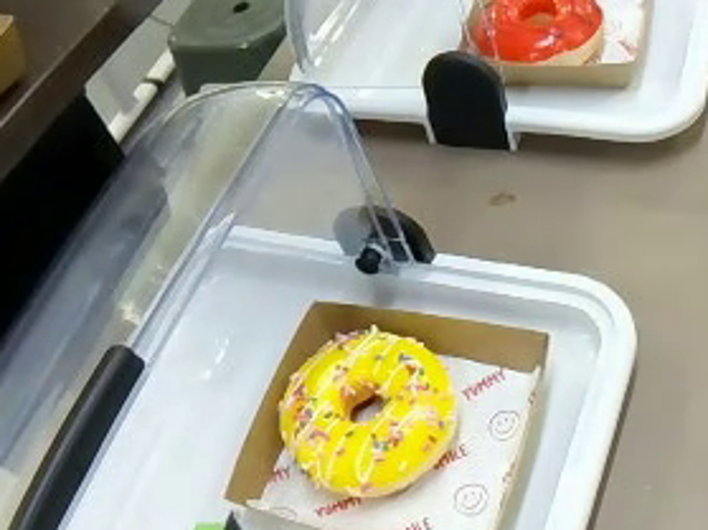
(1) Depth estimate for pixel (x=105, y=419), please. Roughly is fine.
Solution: 31 cm.
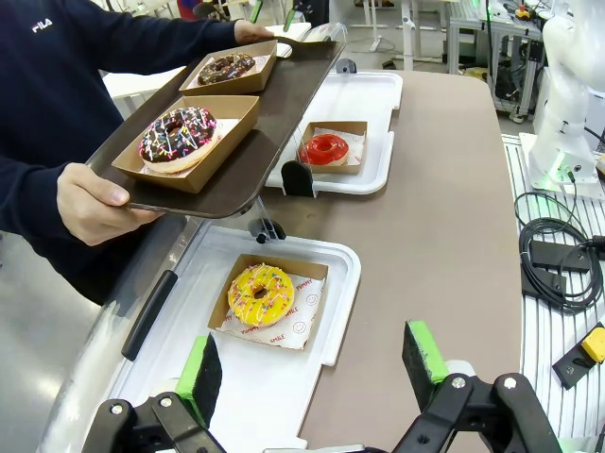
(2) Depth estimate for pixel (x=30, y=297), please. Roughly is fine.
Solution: 183 cm.
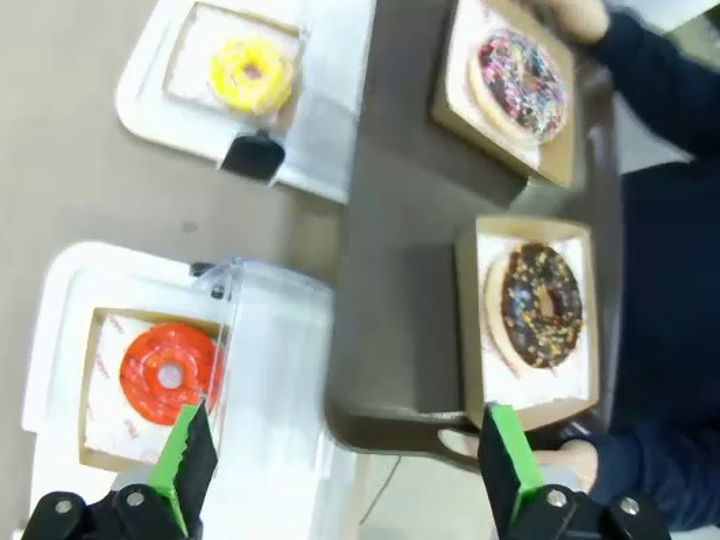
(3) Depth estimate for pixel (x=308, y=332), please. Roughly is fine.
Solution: 49 cm.
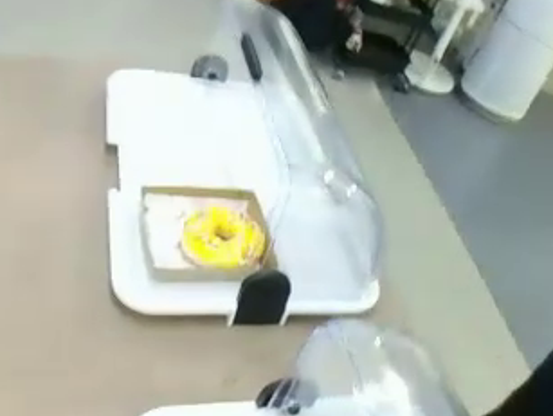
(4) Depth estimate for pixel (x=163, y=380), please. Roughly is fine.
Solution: 61 cm.
